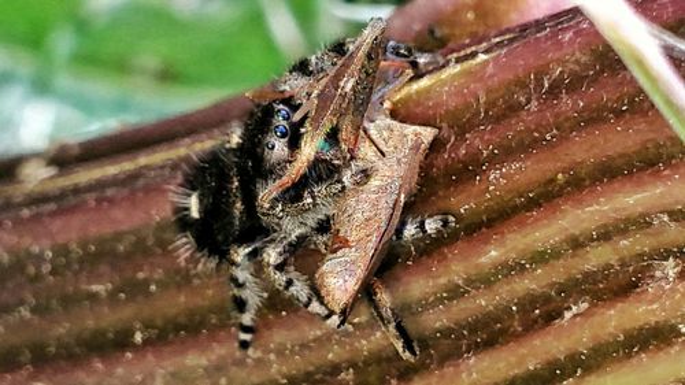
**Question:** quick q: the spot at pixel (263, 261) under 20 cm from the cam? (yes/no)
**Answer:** yes

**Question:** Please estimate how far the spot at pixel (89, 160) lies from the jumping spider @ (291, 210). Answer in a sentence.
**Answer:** The Euclidean distance from the spot at pixel (89, 160) to the jumping spider @ (291, 210) measures 13 mm.

